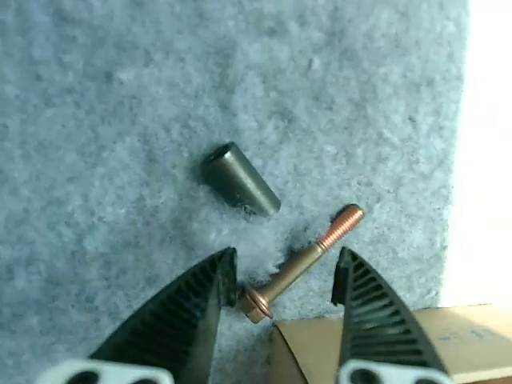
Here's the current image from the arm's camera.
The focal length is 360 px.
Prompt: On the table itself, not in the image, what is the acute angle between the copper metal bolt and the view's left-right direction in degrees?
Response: 38

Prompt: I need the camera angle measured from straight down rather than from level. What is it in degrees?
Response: 22

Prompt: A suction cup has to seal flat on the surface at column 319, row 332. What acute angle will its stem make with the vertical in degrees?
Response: 89

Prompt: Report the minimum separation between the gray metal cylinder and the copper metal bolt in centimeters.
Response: 2.8

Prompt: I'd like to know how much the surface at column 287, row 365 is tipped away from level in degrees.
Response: 86

